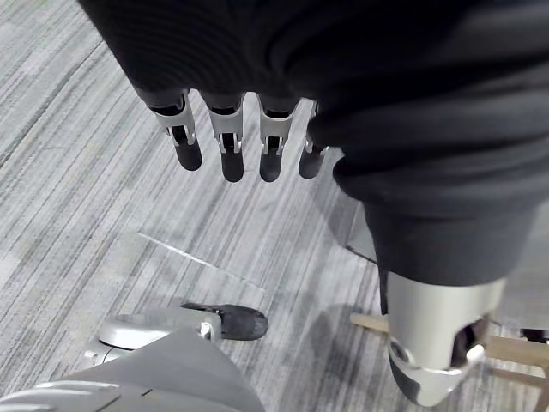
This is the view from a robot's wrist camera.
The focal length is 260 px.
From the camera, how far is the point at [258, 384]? 0.527 metres
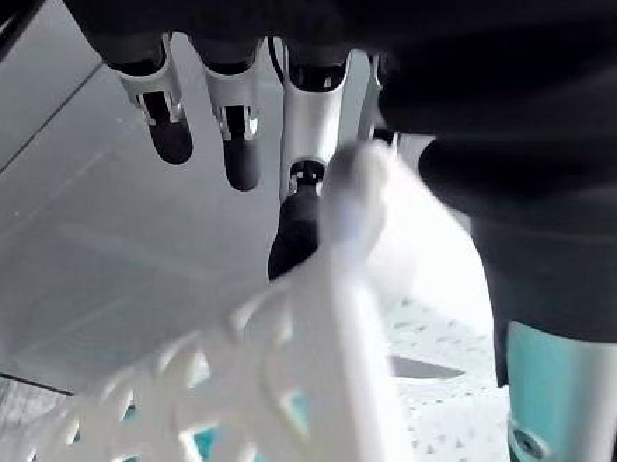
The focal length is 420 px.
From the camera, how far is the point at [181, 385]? 0.094 metres
